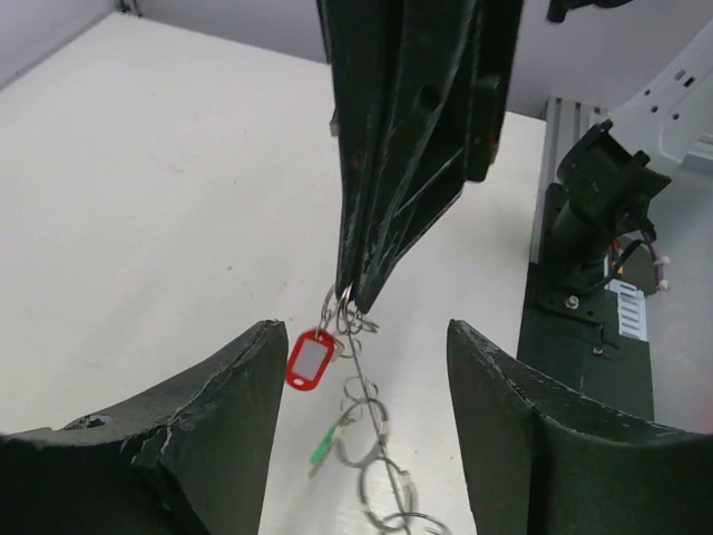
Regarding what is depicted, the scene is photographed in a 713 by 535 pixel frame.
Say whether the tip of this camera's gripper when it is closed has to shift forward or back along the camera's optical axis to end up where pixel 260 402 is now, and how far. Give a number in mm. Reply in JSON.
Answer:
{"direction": "back", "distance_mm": 33}

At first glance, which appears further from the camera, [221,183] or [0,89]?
[0,89]

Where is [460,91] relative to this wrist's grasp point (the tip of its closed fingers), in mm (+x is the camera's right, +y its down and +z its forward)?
(37, -86, 33)

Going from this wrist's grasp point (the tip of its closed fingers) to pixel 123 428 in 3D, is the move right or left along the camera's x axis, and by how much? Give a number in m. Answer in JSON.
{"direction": "left", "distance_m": 0.035}

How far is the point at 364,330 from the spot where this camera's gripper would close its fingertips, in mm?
309

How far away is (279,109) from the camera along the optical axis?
2.111 ft

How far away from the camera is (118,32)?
733 millimetres

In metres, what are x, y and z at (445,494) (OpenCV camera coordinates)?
(0.070, 0.179, 0.378)

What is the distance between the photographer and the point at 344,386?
42.6 cm

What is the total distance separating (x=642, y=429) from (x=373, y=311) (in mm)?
409

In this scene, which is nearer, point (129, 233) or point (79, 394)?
point (79, 394)

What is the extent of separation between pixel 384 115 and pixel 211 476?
0.129 meters

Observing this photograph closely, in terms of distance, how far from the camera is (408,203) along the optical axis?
0.619 ft

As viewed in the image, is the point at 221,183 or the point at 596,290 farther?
the point at 221,183

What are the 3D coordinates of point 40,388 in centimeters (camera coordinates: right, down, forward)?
(-26.2, 10.0, 40.4)

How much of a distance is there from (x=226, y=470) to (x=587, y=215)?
0.446 m

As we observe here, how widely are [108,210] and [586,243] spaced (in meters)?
0.496

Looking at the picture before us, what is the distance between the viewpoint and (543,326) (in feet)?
1.557

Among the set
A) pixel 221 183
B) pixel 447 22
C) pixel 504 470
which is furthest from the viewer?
pixel 221 183

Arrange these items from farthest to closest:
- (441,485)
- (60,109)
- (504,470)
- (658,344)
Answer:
(60,109) > (658,344) > (441,485) > (504,470)

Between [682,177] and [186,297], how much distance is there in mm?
649

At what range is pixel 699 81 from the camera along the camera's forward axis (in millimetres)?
375

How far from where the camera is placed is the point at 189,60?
69.9cm

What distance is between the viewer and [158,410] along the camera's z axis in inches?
3.11

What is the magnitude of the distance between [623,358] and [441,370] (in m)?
0.182

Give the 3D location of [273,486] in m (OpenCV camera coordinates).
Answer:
(-0.064, 0.168, 0.371)

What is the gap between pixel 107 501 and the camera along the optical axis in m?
0.055
